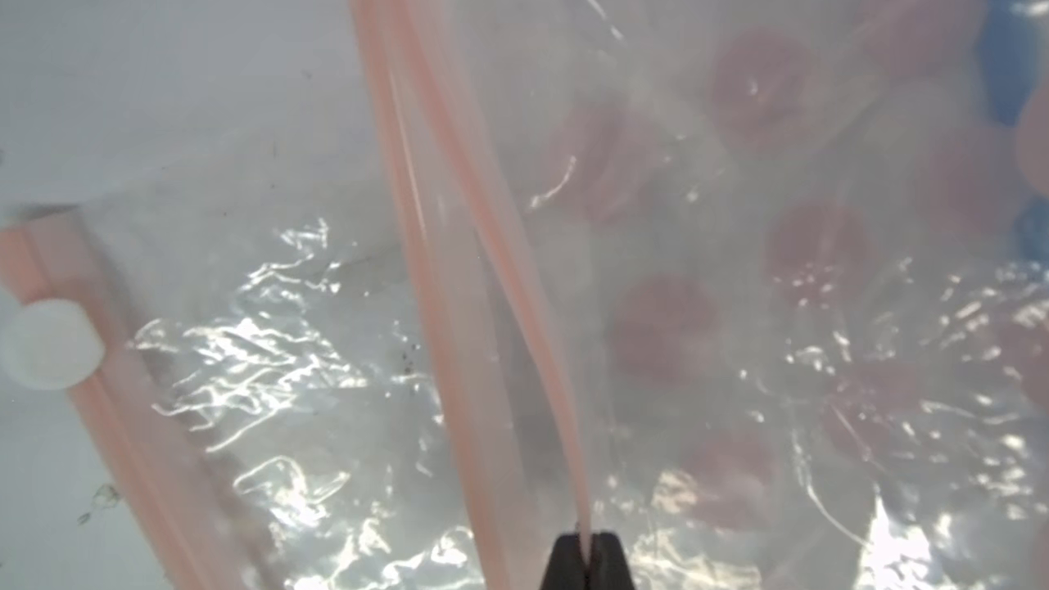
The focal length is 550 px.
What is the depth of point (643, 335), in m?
0.114
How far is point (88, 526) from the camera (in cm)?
11.1
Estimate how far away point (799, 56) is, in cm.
10.1
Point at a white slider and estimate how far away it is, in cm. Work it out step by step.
Position in the image: (48, 348)
Edges: (7, 372), (90, 320)
Span in the image = √((90 - 7)² + (372 - 320)²) = 98 px
Physical span ≈ 1.8 cm
Distance from the camera = focal length × physical span / span in the image = 550 × 1.8 / 98 = 10.1 cm
